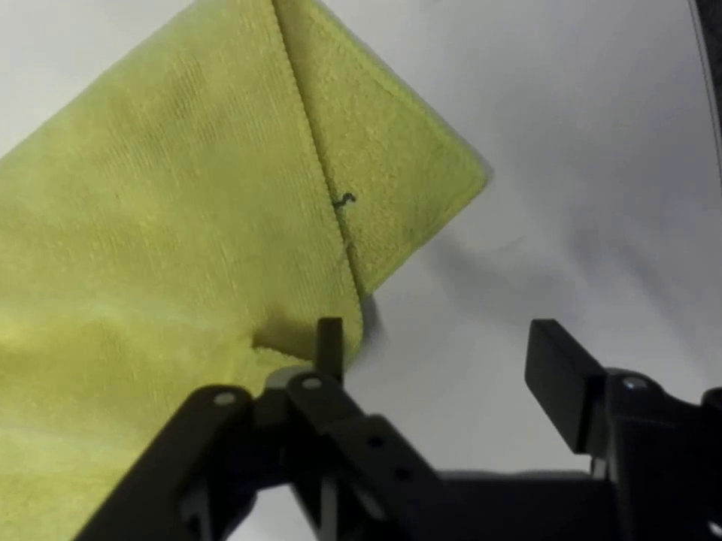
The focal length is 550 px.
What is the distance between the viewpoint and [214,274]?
0.222 meters

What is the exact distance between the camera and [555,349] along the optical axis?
5.64 inches

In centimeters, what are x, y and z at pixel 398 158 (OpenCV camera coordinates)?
(1.4, -4.2, 20.5)

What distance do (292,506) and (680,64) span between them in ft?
0.780

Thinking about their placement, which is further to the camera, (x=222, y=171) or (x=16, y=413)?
(x=16, y=413)

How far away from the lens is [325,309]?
22.5 centimetres

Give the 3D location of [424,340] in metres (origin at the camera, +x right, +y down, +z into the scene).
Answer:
(0.026, 0.029, 0.229)

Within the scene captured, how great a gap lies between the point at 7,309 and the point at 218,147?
0.119m

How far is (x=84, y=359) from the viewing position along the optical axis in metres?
0.238

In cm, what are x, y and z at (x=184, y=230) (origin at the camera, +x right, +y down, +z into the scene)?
(-7.1, -1.6, 21.8)

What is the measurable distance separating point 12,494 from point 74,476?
35 millimetres

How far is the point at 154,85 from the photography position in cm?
20.2

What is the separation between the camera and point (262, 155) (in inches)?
8.18

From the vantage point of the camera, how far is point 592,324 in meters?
0.223

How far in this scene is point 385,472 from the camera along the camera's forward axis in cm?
8.4

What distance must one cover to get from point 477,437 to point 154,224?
0.163 m

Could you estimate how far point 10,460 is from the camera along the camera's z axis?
25.6 centimetres

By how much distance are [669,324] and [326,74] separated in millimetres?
163

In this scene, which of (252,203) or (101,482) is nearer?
(252,203)

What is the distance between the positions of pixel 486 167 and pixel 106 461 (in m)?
0.214

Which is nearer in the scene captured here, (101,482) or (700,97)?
(700,97)
